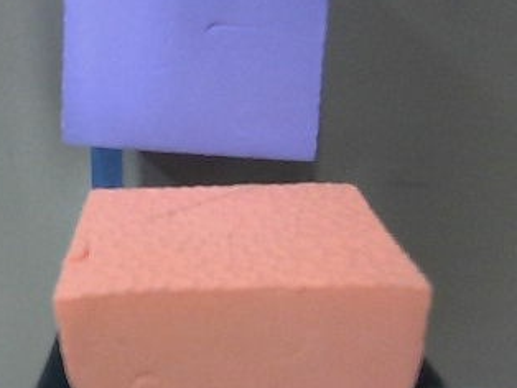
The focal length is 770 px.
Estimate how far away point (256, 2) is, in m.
0.17
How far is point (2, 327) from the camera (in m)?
0.26
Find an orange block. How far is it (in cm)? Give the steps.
Pixel: (244, 321)
Edge pixels: (68, 372), (417, 372)
Size in the image = 417 − 68 = 349 px
Physical size ≈ 5.5 cm
Depth = focal length × physical size ÷ size in the image = 770 × 5.5 ÷ 349 = 12.1 cm
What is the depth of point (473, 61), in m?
0.23
